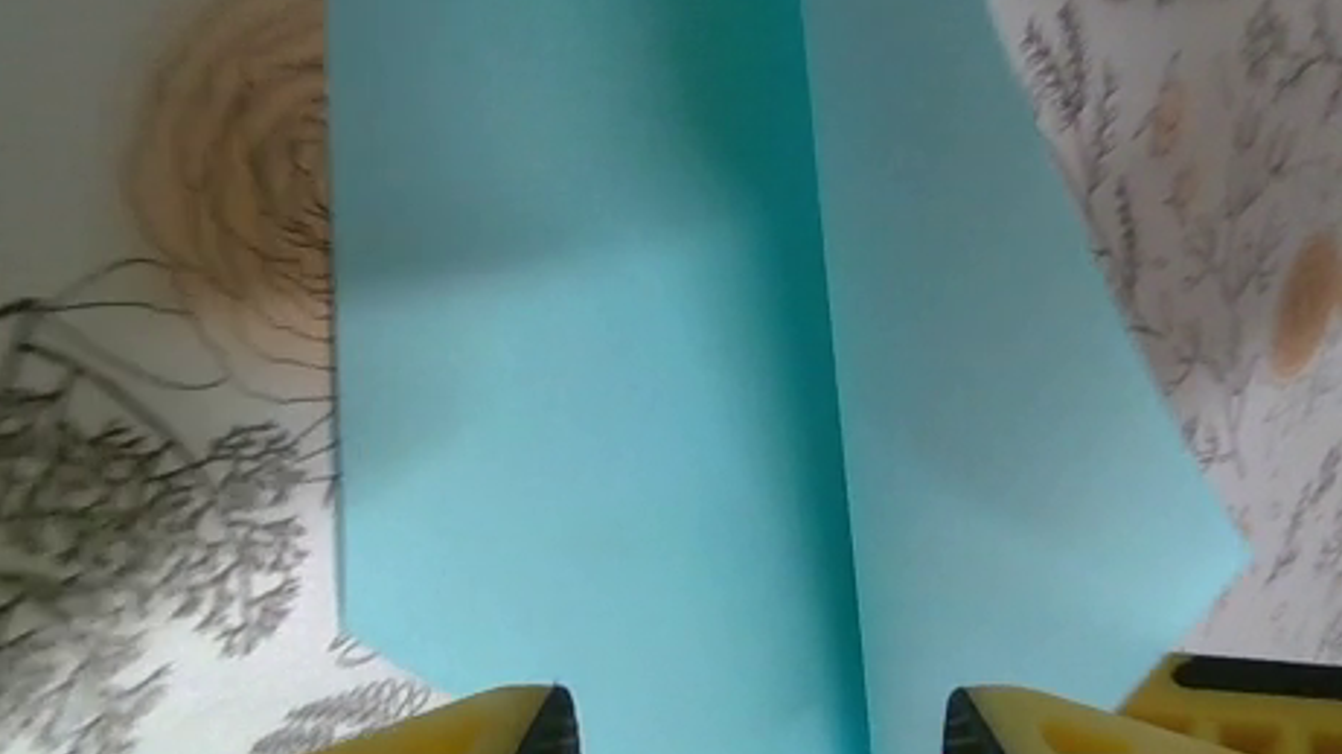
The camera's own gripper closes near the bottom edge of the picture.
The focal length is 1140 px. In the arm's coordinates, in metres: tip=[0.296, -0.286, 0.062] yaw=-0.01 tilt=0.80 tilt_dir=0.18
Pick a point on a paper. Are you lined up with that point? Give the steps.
Paper: pixel (618, 435)
Going straight down, the gripper lands at: (463, 550)
Offset right in the picture ≈ 0.022 m
Offset up in the picture ≈ 0.007 m
Picture right, in the arm's axes = (cos(yaw), sin(yaw)) = (cos(-0.01), sin(-0.01)) = (1.000, -0.010)
Picture up, in the arm's axes = (-sin(yaw), cos(yaw)) = (0.010, 1.000)
Move = offset right × picture right + offset up × picture up = 0.022 × (1.000, -0.010) + 0.007 × (0.010, 1.000) = (0.022, 0.007) m
Goal = tip + move = (0.296, -0.286) + (0.022, 0.007) = (0.318, -0.279) m
Distance to move = √(0.022² + 0.007²) = 0.023 m
Lined up (within 0.02 m)? 0.023 ≥ 0.02, so no
